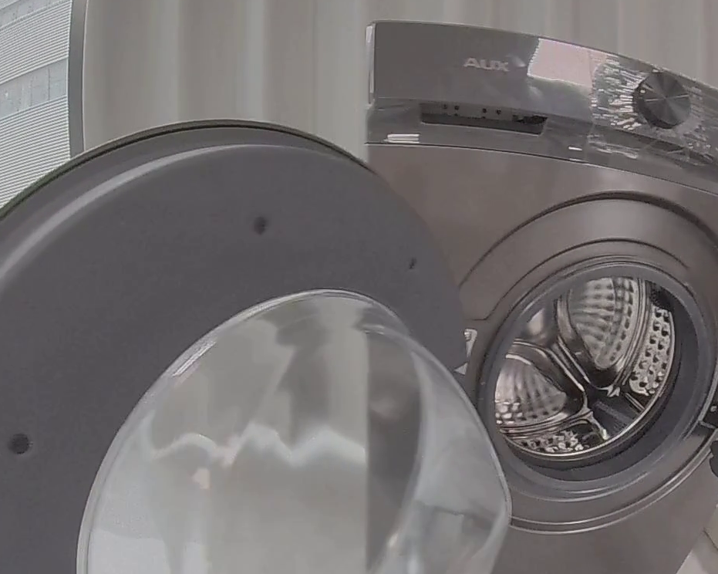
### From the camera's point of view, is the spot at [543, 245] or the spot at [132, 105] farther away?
The spot at [132, 105] sits farther back.

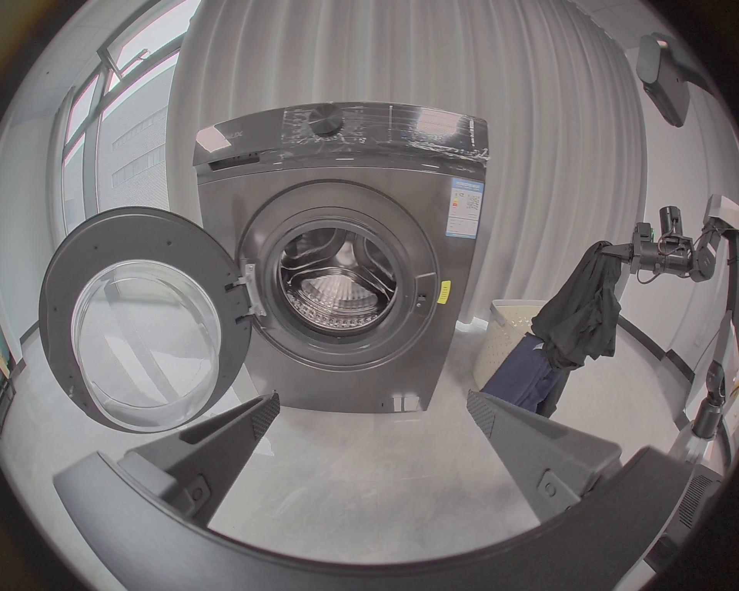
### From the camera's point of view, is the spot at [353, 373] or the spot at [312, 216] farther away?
The spot at [353, 373] sits farther back.

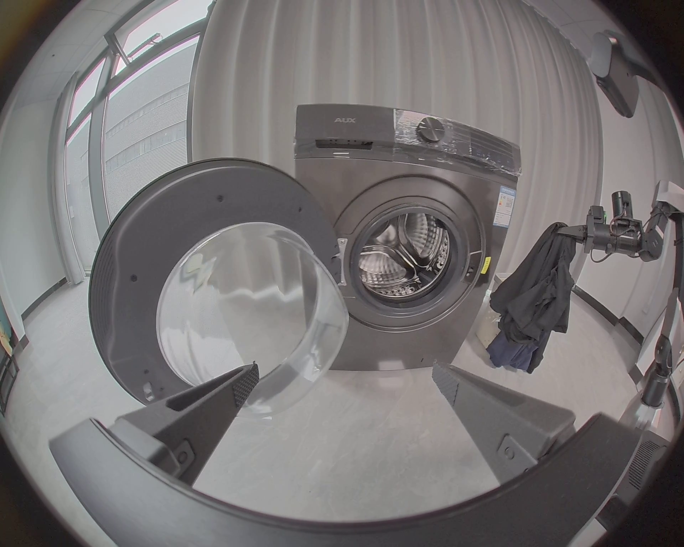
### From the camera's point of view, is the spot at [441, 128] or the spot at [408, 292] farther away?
The spot at [408, 292] sits farther back.

